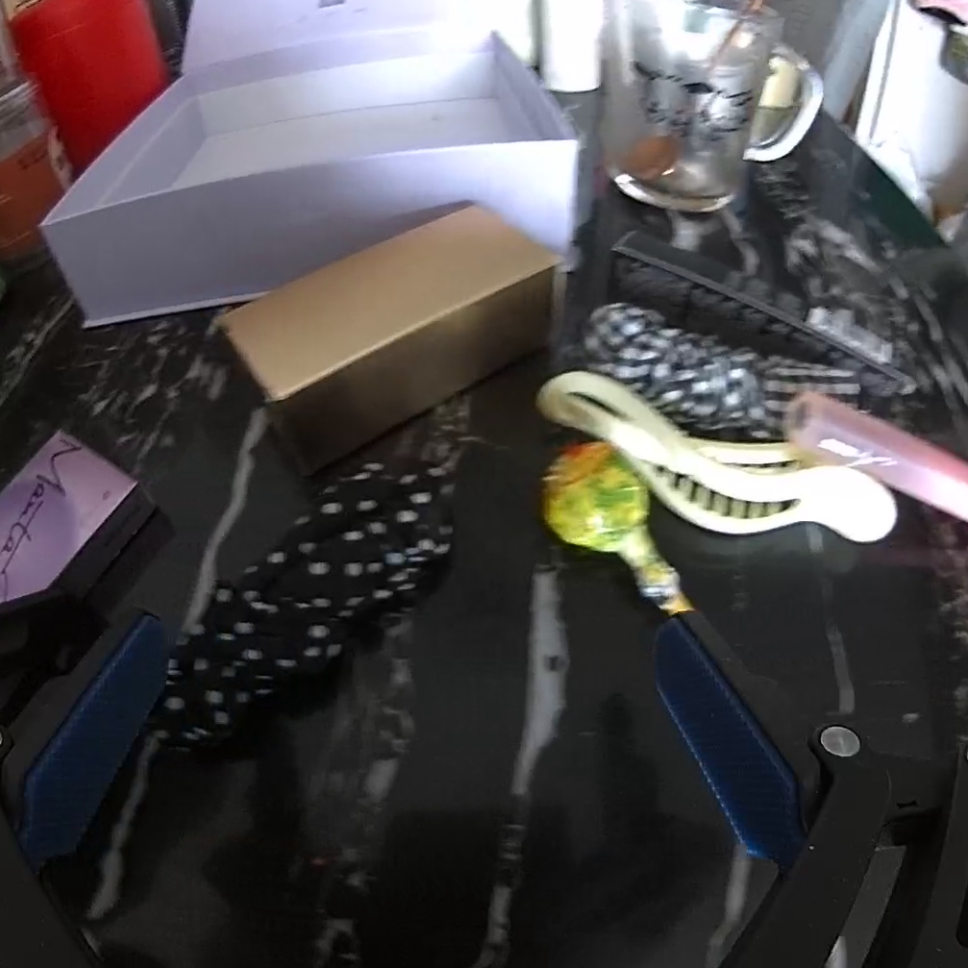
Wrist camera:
right or left: where does the polka-dot cloth seen at 310,601 have to go to get to the cream hair clip?
Right.
in the photo, does the polka-dot cloth seen at 310,601 have to go down or up to get to the gold box seen at 396,346?
Up.
Moving the lollipop horizontally to reach the gold box seen at 396,346: right or left?
Left.
vertically in the picture, does the polka-dot cloth seen at 310,601 go down or up to reach the checked cloth seen at 694,360?
Up.
